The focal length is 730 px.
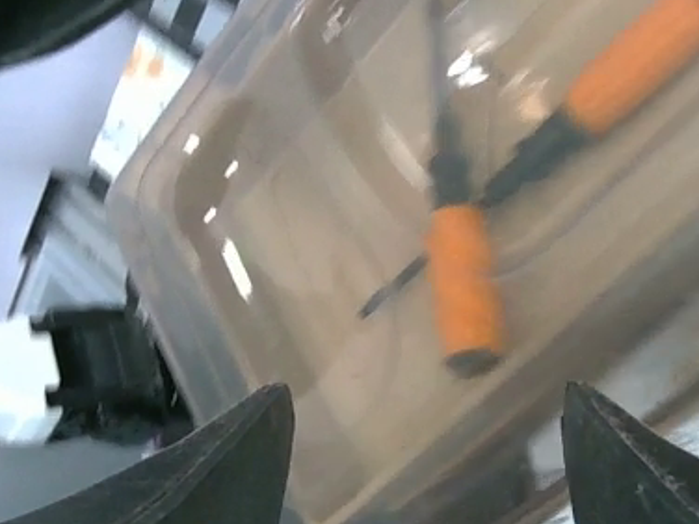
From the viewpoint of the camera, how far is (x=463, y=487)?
24.3 cm

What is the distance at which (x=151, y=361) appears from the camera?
19.00 inches

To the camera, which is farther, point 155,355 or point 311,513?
point 155,355

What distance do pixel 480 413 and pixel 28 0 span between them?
6.41 inches

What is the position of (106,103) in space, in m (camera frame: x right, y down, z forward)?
(-0.233, -0.153, 0.744)

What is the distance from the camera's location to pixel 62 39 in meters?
0.131

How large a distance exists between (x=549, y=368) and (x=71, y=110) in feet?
2.069

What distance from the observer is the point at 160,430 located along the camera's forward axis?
49.9 centimetres

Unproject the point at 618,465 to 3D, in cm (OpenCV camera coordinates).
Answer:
(3.9, 3.0, 10.2)

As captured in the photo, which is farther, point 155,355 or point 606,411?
point 155,355

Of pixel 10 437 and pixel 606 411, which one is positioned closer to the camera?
pixel 606 411

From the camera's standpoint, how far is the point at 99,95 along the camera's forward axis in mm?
739

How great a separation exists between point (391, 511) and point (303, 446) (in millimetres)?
44

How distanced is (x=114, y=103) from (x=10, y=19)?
616 mm

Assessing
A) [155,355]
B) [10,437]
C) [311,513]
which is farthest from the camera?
[155,355]

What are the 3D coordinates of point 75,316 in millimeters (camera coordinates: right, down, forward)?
(-170, 35, 473)

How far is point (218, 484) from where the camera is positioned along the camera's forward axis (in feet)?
0.330

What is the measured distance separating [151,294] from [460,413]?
0.157 m

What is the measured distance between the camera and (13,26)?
0.130 metres

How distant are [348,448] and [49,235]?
1.940 feet

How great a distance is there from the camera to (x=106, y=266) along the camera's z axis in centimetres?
69.4

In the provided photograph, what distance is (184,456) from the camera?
0.338ft

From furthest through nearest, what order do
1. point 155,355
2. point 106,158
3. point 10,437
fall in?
1. point 106,158
2. point 155,355
3. point 10,437
